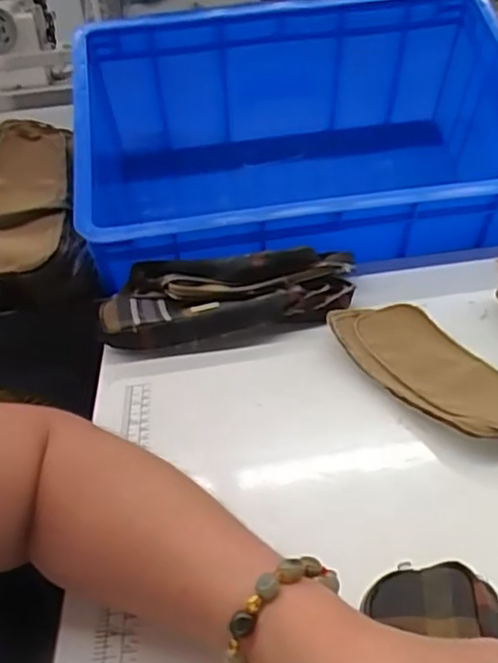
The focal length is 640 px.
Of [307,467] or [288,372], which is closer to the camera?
[307,467]

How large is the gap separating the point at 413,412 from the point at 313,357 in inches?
4.52

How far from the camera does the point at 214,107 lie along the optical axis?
901 mm

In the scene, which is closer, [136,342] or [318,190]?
[136,342]

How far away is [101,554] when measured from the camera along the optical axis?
0.306m

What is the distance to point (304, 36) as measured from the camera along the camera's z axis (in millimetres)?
831

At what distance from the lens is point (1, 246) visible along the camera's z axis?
62.6 centimetres

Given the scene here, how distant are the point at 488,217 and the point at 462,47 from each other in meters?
0.315

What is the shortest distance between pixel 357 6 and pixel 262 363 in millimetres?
525

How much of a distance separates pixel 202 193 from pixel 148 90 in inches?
6.06

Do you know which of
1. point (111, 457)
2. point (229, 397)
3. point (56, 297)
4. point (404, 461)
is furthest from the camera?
point (56, 297)

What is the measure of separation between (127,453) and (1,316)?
0.380 m

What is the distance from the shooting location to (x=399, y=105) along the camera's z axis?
0.932 m

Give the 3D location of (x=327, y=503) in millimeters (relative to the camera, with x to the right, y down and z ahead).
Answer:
(56, 122, 447)

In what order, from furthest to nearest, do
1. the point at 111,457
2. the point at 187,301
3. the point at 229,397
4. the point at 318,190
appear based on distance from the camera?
the point at 318,190
the point at 187,301
the point at 229,397
the point at 111,457

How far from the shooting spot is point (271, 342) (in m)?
0.570

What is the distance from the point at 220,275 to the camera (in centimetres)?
59.8

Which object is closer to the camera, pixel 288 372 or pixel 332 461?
pixel 332 461

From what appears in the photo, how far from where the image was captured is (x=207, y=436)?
1.609ft

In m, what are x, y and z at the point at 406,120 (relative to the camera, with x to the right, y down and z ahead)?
(0.234, -0.312, 0.949)

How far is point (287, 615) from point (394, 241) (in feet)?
1.615

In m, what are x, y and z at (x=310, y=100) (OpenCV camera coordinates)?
(0.086, -0.324, 0.903)

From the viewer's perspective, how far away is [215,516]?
0.308 meters
